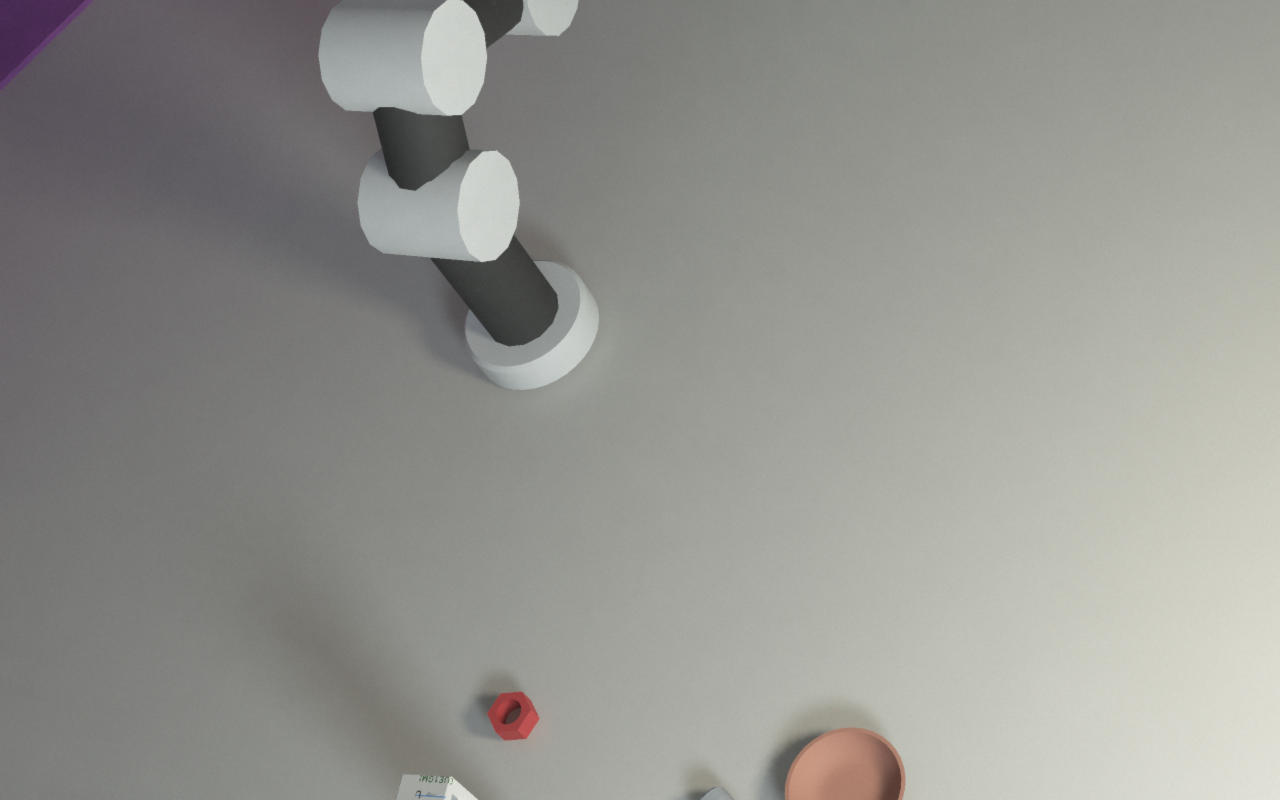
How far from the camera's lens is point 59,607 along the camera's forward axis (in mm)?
1930

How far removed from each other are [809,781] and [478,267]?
49.1cm

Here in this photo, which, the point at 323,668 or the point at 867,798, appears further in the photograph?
the point at 323,668

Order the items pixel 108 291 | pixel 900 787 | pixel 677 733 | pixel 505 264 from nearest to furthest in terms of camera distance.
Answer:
pixel 900 787, pixel 677 733, pixel 505 264, pixel 108 291

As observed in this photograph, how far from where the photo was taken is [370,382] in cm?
193.1

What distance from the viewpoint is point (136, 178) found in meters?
2.19

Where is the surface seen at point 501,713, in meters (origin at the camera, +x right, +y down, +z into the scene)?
(-0.106, 0.240, 1.686)

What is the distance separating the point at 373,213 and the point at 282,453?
0.994 feet

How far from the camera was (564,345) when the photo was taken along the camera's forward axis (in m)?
1.83

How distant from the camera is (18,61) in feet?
7.73

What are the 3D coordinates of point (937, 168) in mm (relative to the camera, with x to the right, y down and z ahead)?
(246, -191, 1817)

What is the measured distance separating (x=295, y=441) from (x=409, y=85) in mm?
423

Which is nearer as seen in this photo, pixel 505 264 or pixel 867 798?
pixel 867 798

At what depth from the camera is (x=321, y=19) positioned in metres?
2.22

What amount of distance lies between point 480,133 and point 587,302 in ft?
0.91

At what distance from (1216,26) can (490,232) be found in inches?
24.14

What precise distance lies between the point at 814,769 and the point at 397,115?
1.892 feet

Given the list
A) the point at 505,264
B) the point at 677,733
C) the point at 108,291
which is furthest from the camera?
the point at 108,291

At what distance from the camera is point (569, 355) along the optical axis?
1835 mm

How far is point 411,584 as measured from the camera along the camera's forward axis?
70.73 inches

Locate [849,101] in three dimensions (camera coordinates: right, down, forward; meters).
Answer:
(0.180, -0.257, 1.892)

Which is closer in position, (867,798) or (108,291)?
(867,798)

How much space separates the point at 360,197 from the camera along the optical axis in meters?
1.72
